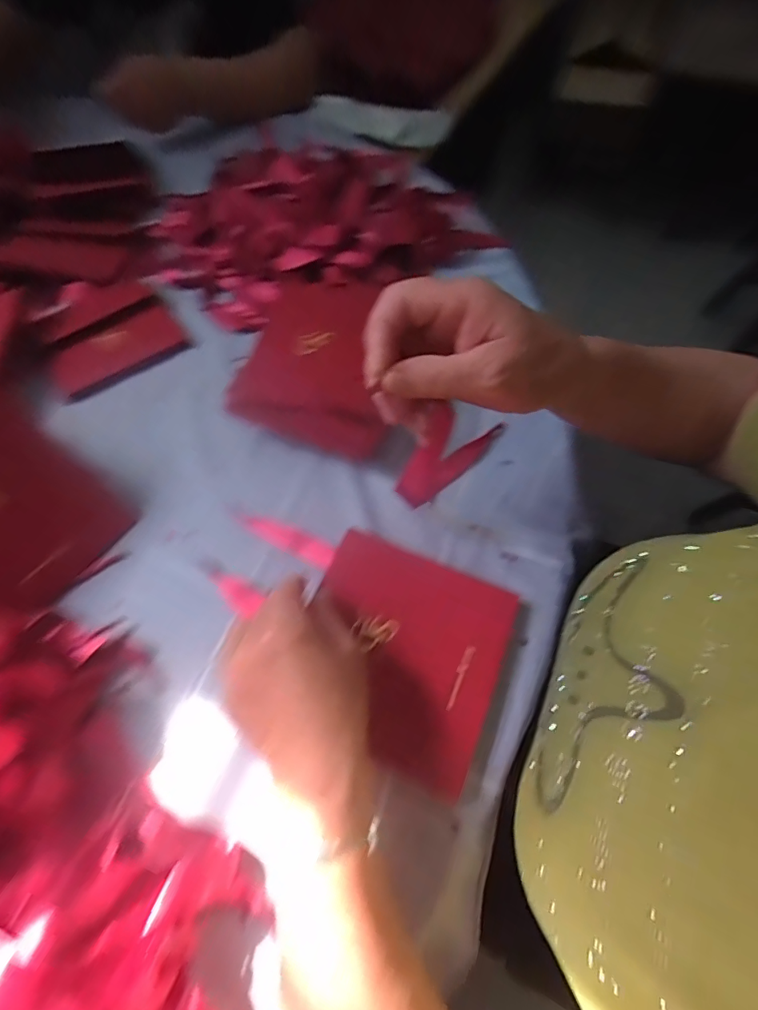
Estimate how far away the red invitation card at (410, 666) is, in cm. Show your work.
Edges: (446, 565), (381, 763)
Real span ≈ 14.5 cm
Span in the image = √((446 - 381)² + (763 - 565)²) = 208 px
Focal length ≈ 450 px
Depth = focal length × real span / span in the image = 450 × 14.5 / 208 = 31.4 cm
